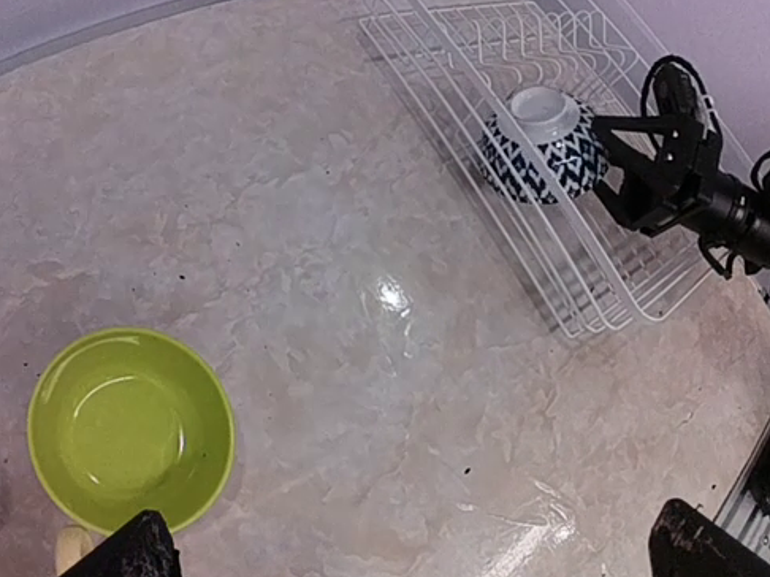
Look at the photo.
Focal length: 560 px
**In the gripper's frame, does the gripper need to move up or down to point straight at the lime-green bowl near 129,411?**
Go down.

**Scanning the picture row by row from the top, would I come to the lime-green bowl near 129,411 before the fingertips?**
Yes.

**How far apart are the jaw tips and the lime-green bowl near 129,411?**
26.0 centimeters, roughly.

